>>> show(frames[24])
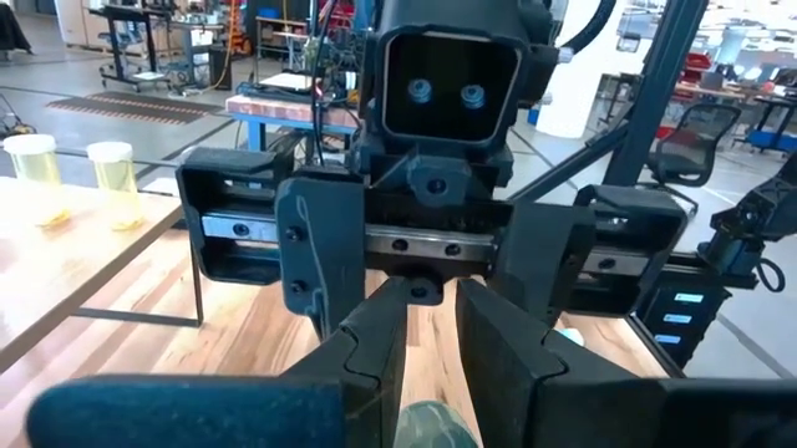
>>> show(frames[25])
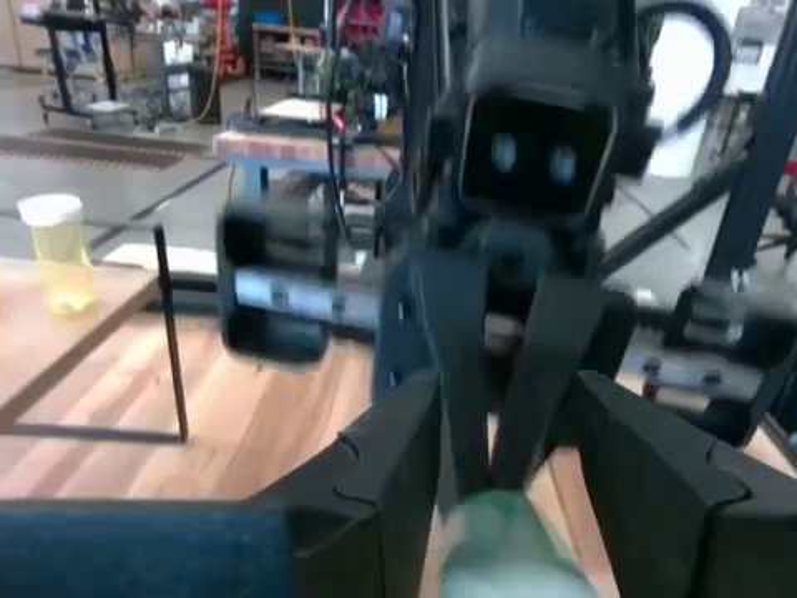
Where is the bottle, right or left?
Left.
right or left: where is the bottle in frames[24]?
Left.
